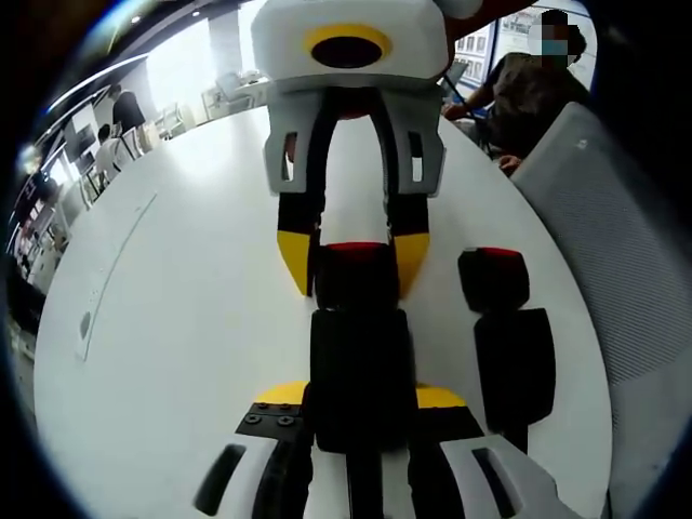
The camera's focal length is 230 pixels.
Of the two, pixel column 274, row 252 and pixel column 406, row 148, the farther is pixel column 274, row 252.
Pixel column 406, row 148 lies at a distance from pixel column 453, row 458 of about 13.5 cm.
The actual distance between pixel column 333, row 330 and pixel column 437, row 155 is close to 10.7 cm.
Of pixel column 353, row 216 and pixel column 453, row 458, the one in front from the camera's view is pixel column 453, row 458.
